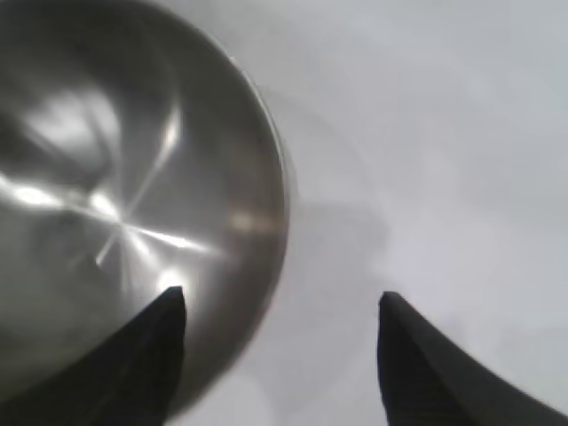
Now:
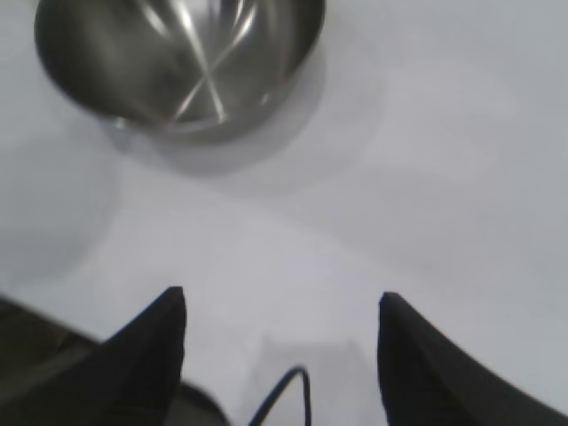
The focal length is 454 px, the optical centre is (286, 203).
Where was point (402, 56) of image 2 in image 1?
[381, 226]
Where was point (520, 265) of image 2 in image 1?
out of view
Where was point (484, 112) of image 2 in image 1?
[488, 324]
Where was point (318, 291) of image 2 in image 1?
out of view
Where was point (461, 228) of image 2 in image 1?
out of view
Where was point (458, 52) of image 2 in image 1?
[458, 224]
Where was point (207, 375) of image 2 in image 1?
out of view
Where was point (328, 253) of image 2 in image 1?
out of view
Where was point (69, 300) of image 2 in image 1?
out of view
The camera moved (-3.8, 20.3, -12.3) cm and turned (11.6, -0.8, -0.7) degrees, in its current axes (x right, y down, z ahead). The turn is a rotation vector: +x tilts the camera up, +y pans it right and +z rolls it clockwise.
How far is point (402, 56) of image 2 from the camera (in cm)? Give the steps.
Same point in image 1: (381, 226)
Lens distortion: small
With the camera's turn undone = (381, 226) rotated by (-11.6, 0.8, 0.7) degrees = (390, 322)
Shift in y = 322 - 56 = 266 px
Pixels from centre = 322 - 203 = 119 px
Depth = (focal length * move down - pixels from centre * move ahead) / shift = (454 * 20.3 - 119 * (-12.3)) / 266 = (9216.2 - (-1463.7)) / 266 = 10679.9 / 266 = 40.1 cm
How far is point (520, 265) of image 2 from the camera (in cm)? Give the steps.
Same point in image 1: out of view, so can't triangulate
Depth by eye ≈ 33.1 cm
